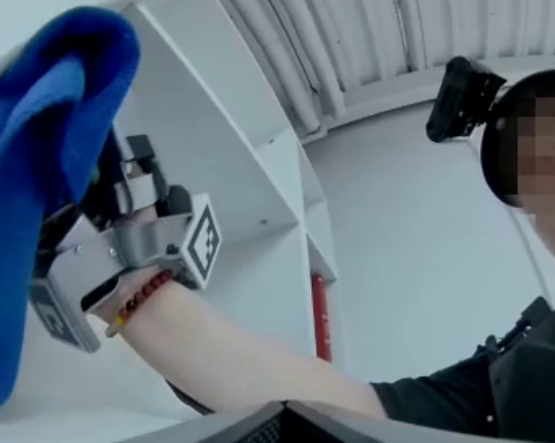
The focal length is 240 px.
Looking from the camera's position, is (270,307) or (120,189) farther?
(270,307)

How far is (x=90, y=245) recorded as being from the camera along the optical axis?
118 millimetres

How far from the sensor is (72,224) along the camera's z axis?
4.40 inches

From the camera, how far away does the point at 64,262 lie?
102 mm

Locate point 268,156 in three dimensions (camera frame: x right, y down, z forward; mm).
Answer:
(-22, -163, 628)

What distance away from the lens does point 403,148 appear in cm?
128.2

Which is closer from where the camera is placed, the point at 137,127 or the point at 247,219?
the point at 137,127

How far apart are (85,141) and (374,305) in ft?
3.241

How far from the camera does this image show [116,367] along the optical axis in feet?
0.889

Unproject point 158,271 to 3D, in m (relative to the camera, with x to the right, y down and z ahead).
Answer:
(-0.096, 0.037, 0.183)

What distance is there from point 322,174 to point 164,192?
4.295 ft

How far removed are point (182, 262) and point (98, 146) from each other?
0.098 m

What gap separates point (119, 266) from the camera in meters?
0.136

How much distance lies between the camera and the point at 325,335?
1.715 ft

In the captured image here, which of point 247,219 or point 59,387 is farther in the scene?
point 247,219

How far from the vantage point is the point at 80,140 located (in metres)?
0.122

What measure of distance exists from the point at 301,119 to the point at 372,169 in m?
0.451
